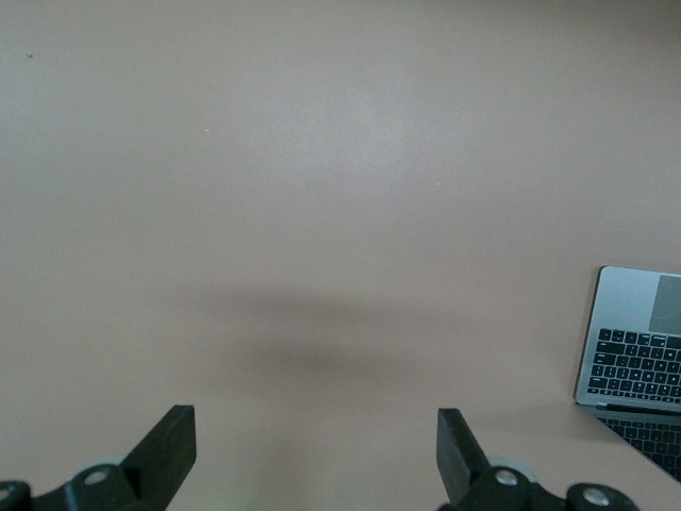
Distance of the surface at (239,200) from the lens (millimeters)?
580 millimetres
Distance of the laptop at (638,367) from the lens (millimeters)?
611 millimetres
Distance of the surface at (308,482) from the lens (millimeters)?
649 millimetres
